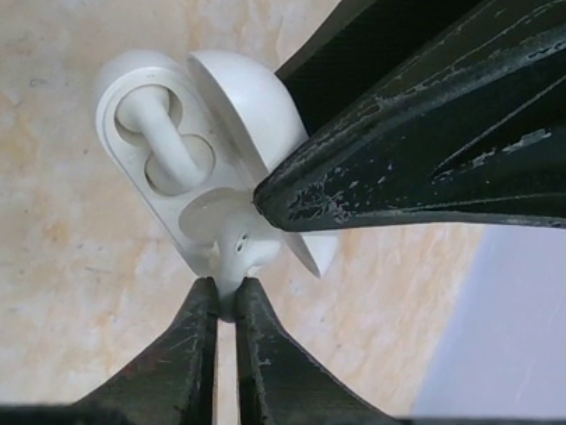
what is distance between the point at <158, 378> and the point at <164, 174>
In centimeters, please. approx 5.6 cm
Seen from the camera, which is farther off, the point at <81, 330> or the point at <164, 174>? It would be the point at <81, 330>.
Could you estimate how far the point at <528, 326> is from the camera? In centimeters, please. Approximately 65.1 cm.
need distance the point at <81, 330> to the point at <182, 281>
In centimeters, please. Somewhere around 6.6 cm.
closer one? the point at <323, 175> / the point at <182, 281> The point at <323, 175>, by the look of it.
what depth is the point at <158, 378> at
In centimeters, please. About 8.5 cm from the camera.
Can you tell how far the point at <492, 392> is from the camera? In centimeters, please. Somewhere near 66.6 cm.
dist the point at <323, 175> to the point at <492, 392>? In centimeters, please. It's about 62.3 cm.
